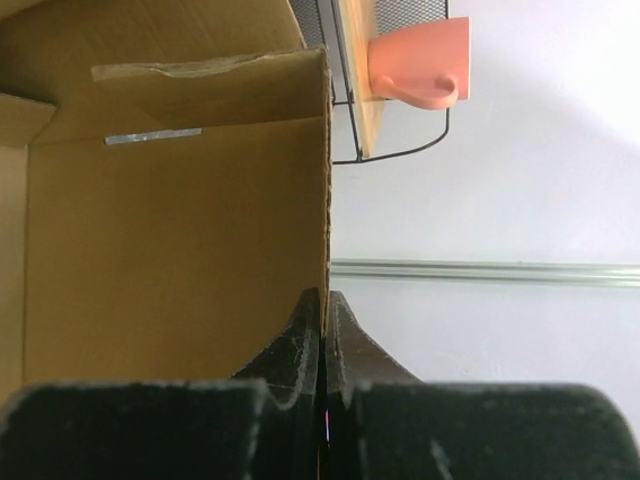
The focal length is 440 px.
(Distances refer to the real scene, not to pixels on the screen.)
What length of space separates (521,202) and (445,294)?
21.4 centimetres

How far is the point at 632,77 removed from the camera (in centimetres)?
55.0

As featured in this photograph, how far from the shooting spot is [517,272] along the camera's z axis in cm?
80.0

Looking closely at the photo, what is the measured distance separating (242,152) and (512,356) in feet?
2.171

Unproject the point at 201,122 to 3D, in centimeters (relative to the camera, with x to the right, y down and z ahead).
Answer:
(-4.8, -4.7, 17.7)

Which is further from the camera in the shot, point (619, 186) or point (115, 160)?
point (619, 186)

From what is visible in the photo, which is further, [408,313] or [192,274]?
[408,313]

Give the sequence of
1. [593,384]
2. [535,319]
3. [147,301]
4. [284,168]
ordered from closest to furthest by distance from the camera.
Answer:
[284,168] < [147,301] < [593,384] < [535,319]

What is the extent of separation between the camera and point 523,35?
0.544 meters

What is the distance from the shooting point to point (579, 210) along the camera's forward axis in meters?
0.701

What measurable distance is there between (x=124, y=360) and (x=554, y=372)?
2.199 feet

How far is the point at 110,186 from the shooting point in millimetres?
195

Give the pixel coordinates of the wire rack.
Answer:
(405,8)

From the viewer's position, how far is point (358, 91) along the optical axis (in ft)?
1.404

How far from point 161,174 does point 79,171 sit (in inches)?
1.67

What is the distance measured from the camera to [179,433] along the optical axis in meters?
0.031

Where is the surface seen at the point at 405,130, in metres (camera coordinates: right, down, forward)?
(0.131, -0.169, 0.672)

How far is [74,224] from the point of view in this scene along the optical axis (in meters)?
0.200
